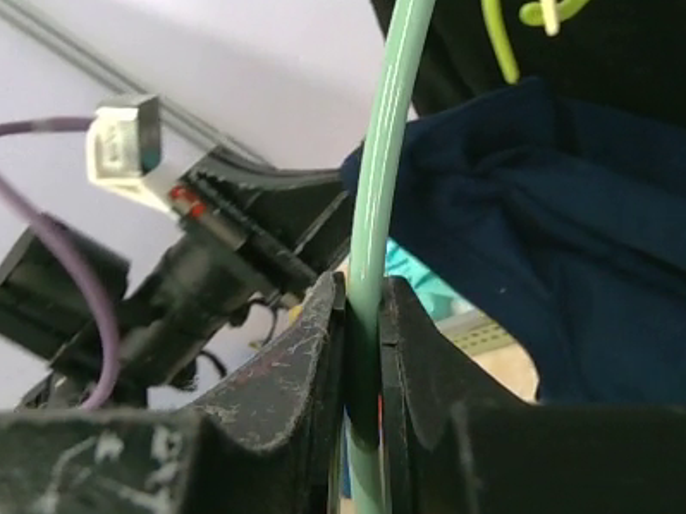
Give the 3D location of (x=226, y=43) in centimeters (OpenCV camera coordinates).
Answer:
(-17.3, -31.6, 98.4)

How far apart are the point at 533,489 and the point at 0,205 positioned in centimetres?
103.3

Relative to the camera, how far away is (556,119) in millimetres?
409

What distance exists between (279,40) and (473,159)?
66.9 centimetres

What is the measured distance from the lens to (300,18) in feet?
2.99

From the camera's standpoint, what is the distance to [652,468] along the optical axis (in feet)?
0.11

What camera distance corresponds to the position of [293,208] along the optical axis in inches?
15.54

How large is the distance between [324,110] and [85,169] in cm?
37.3

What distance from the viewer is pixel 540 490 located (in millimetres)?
35

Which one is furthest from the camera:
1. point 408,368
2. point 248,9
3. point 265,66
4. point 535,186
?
point 265,66

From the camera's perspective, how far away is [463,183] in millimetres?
354

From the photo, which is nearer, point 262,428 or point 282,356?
point 262,428

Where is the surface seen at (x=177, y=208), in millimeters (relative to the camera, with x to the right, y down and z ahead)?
(-90, -27, 375)

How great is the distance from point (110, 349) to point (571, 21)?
0.35 metres

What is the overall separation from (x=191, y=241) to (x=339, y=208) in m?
0.09

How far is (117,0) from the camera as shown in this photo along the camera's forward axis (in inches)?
37.85

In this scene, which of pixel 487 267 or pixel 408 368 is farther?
pixel 487 267

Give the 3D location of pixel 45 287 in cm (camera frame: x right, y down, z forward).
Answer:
(-16.8, 1.7, 39.3)

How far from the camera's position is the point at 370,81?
38.65 inches

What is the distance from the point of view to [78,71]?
3.465ft

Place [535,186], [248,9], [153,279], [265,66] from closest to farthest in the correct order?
[535,186] → [153,279] → [248,9] → [265,66]

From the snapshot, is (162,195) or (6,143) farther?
(6,143)

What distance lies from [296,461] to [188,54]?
3.404ft
